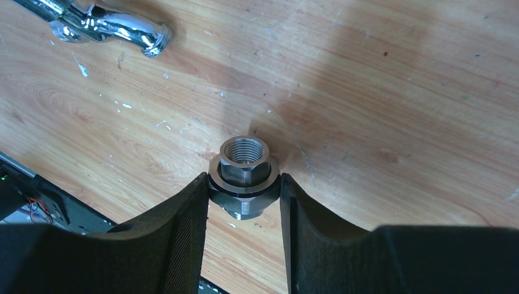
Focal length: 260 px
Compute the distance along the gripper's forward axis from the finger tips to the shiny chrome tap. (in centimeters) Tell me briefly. 4.6 cm forward.
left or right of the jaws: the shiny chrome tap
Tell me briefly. left
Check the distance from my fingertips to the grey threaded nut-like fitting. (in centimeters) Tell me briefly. 2.3 cm.
